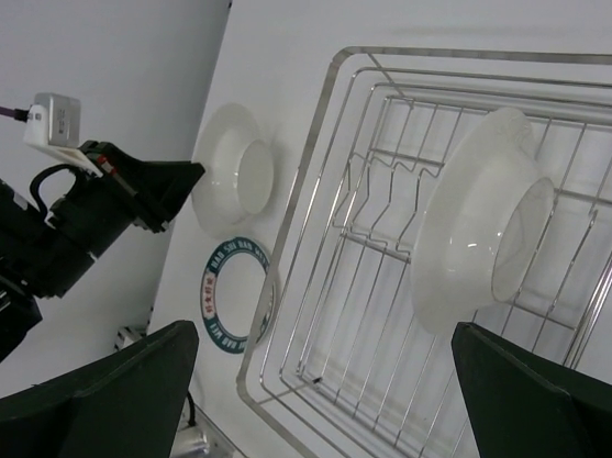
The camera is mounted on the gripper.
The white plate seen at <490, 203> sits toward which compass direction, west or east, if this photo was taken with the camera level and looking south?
West
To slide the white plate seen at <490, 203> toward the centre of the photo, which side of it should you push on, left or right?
Right
